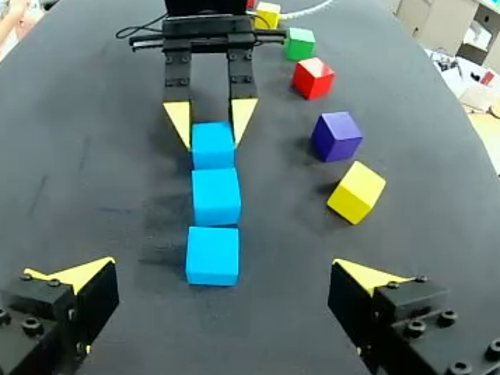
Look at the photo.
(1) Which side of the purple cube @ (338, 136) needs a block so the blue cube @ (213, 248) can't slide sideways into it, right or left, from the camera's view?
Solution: Left.
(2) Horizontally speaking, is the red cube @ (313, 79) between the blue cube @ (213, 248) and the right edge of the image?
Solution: Yes.
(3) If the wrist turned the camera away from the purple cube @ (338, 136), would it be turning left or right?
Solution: Left.
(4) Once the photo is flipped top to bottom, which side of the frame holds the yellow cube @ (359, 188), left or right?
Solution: Right.
